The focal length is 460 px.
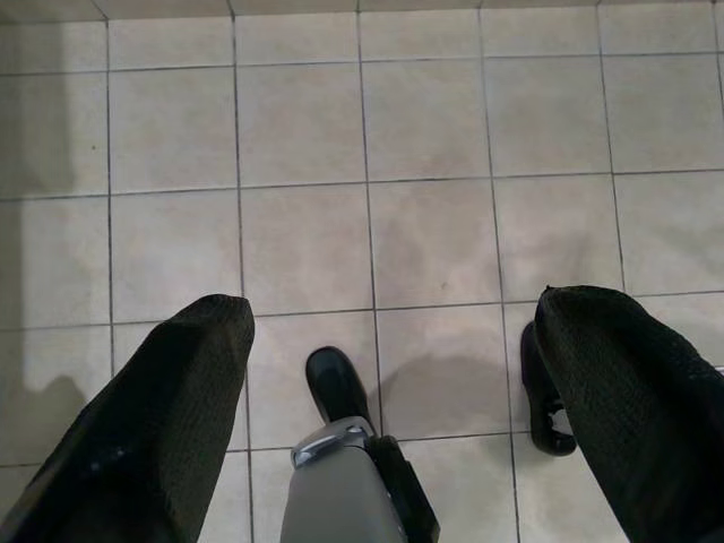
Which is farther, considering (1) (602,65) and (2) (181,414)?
(1) (602,65)

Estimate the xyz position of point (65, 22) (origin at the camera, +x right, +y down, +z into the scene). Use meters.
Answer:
(-0.452, -0.374, 0.690)

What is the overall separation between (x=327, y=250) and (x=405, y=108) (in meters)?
0.25

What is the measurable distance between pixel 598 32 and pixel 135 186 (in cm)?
75.7

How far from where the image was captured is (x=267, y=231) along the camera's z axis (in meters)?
0.68

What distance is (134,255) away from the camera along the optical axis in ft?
2.21

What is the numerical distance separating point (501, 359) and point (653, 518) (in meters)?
0.64

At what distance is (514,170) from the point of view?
2.308 feet

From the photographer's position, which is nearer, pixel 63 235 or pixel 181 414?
pixel 181 414

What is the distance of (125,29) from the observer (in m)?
0.69

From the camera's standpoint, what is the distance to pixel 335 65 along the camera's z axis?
2.303 feet

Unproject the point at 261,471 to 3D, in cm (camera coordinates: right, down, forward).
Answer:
(-14.7, 28.6, 65.4)

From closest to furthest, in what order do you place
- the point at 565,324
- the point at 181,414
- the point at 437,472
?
the point at 181,414
the point at 565,324
the point at 437,472

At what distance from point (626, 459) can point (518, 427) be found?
664 millimetres

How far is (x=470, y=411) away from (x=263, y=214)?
1.379 ft

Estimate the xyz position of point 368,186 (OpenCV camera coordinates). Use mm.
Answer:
(4, -127, 692)

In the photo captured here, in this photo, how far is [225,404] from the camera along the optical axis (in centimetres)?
8.3

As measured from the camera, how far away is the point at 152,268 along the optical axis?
2.206 ft

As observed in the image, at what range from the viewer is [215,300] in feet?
0.31

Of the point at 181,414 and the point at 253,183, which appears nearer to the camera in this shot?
the point at 181,414

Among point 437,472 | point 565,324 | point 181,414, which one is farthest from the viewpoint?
point 437,472

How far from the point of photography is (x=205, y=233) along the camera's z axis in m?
0.68

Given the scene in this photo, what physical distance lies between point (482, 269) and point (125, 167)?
55.4cm
